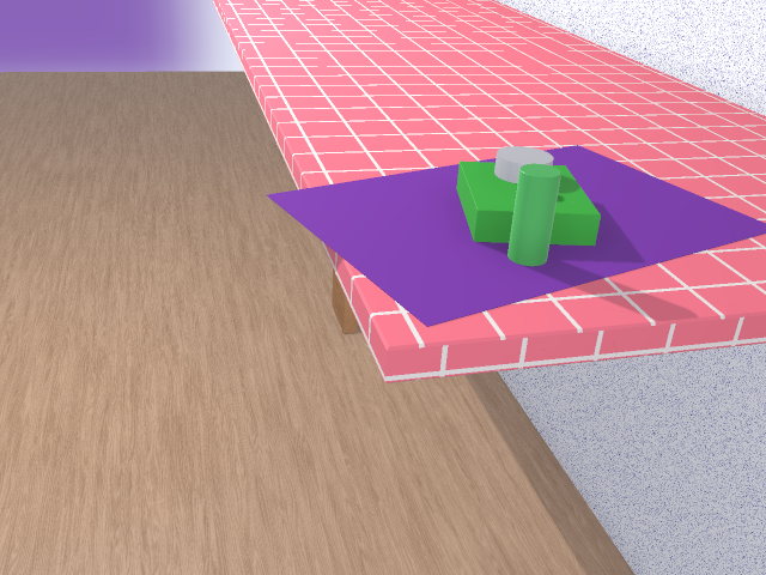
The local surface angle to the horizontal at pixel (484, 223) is 90 degrees.
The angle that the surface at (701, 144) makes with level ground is 0 degrees.
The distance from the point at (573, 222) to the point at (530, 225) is 2.6 in.
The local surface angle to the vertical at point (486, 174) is 90 degrees.
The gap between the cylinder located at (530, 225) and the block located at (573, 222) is 0.5 in.
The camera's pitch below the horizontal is 28 degrees.
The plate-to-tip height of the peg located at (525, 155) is 0.8 in.
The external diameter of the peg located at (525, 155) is 2.1 in.
